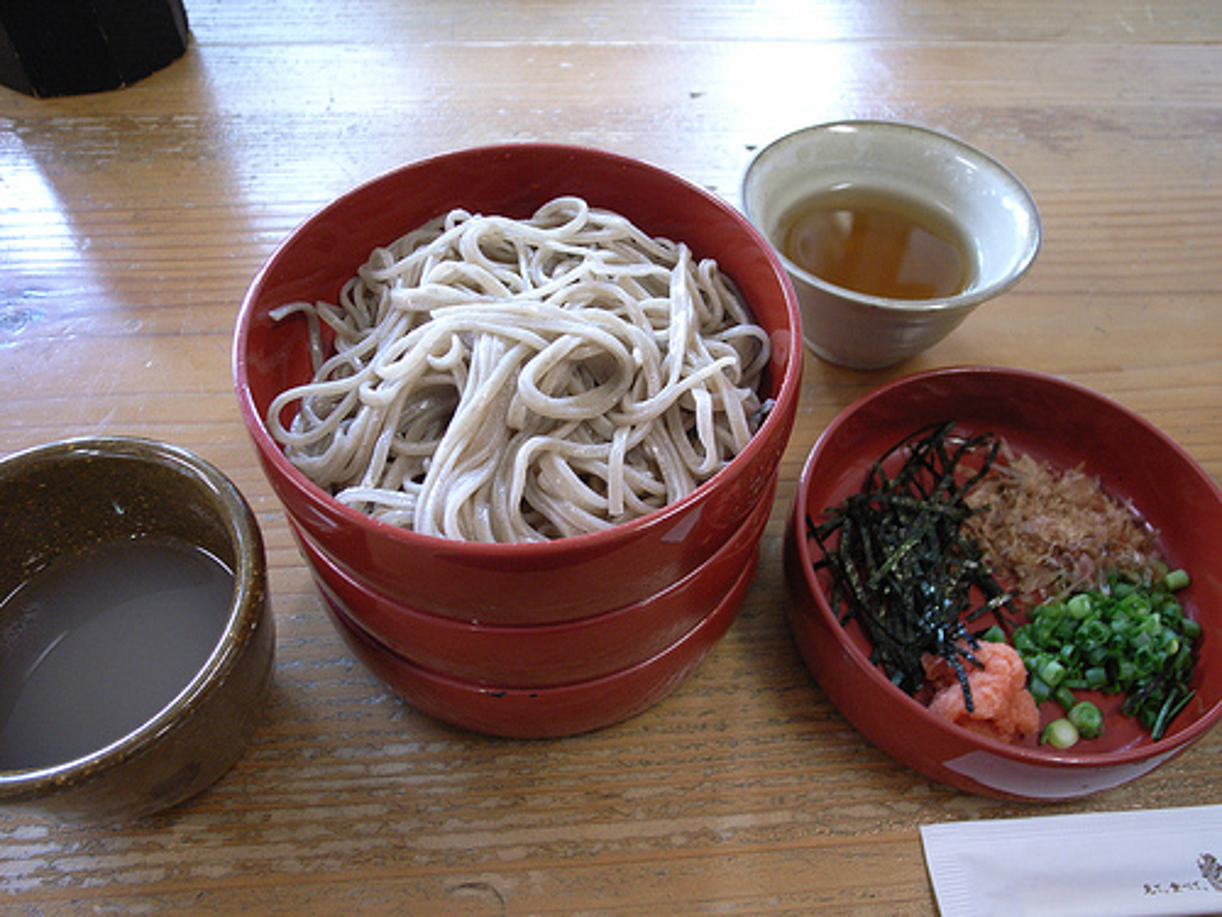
The actual length of the soba noodles is close to 4.5 inches.
The span of the chopped green onion at <1115, 649> from edge to edge is 1.7 inches.
The red bowl rim at <556, 544> is roughly 4.5 inches across.
The chopped green onion at <1115, 649> lies at roughly 12.3 inches from the camera.
Of the two, the red bowl rim at <556, 544> and the soba noodles, the farther is the soba noodles.
